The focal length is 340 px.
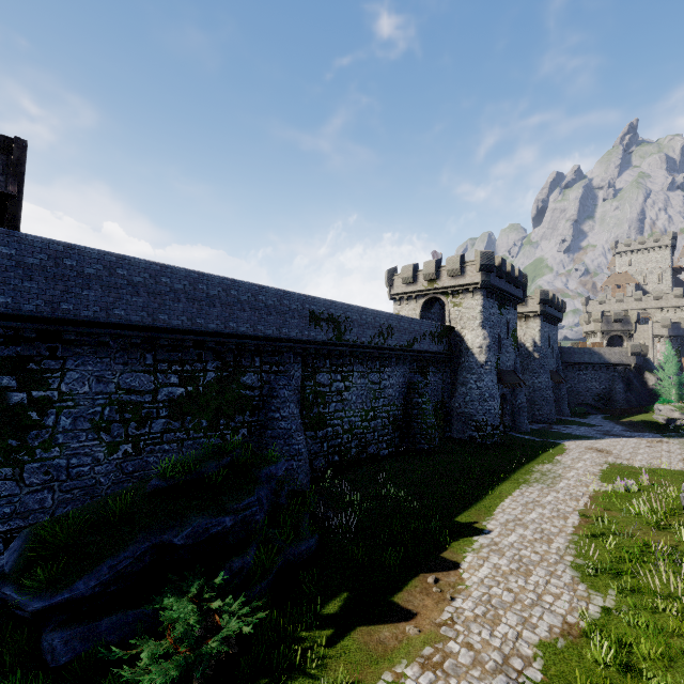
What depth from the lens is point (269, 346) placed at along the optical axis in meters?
17.4

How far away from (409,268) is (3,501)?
108 ft

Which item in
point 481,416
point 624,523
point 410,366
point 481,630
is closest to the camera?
point 481,630

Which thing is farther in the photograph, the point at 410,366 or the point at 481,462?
the point at 410,366

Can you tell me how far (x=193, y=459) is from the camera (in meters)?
11.2

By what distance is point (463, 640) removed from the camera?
26.1ft

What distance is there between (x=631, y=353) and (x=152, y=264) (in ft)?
221

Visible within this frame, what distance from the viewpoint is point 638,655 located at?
297 inches

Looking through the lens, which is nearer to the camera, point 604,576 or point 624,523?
point 604,576

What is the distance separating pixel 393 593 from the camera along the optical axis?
980cm

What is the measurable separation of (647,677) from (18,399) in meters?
17.9

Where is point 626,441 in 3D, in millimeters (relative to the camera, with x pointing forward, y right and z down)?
(30828, 25674, 9008)

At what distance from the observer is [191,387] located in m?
14.9

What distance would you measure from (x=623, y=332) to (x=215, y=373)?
2749 inches

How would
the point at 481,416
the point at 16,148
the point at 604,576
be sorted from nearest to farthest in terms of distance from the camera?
1. the point at 604,576
2. the point at 16,148
3. the point at 481,416

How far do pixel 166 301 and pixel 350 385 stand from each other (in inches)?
485

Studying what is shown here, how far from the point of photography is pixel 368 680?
6.97 metres

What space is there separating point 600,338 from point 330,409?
60.4m

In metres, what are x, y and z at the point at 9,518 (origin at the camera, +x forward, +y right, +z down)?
(10.70, -10.41, 5.53)

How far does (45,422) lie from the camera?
11359 millimetres

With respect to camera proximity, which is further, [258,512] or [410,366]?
[410,366]

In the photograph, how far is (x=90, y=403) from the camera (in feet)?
40.2

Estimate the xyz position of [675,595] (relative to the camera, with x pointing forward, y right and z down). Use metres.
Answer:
(9.37, 9.15, 6.95)
